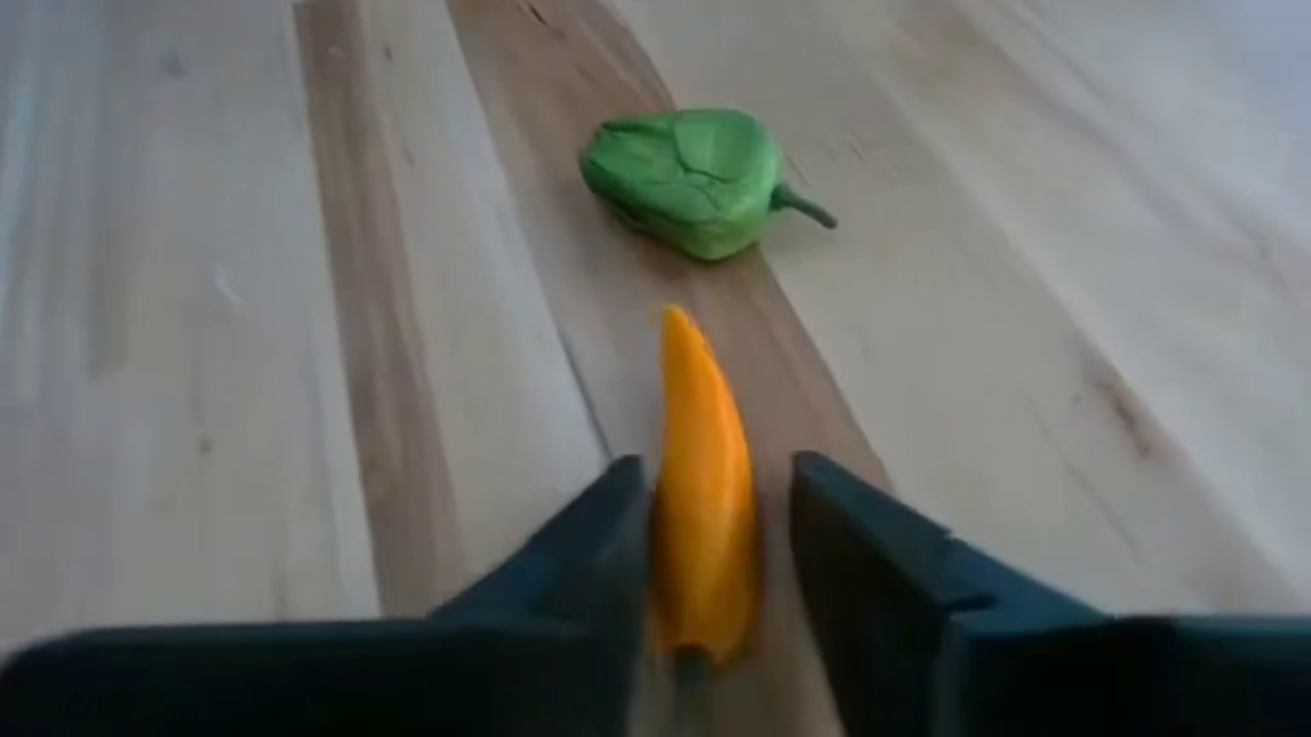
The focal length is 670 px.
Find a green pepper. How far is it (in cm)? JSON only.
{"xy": [693, 183], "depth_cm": 11.9}
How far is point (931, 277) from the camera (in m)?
0.117
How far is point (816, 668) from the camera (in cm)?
9.1
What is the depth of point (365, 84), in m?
0.165
